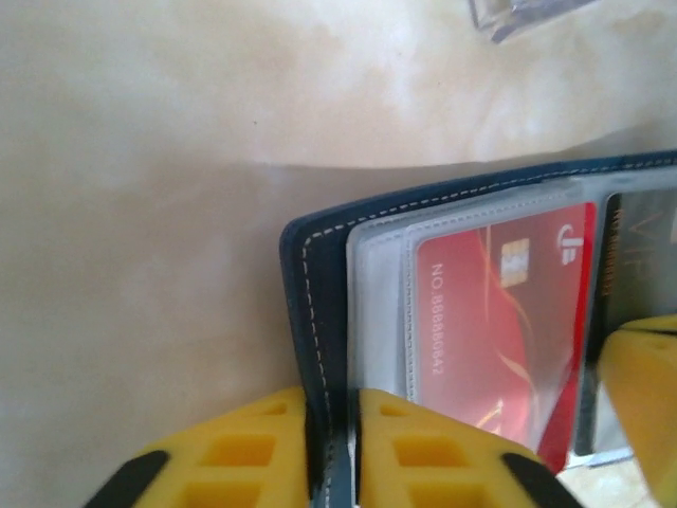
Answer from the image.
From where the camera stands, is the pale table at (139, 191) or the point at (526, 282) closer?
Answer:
The pale table at (139, 191).
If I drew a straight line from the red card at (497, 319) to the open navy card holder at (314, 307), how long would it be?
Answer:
1.9 inches.
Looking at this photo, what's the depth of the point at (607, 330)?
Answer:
4.6 inches.
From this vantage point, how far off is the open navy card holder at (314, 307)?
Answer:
3.2 inches.
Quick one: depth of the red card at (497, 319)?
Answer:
3.9 inches.
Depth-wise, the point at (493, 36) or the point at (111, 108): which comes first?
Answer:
The point at (111, 108).
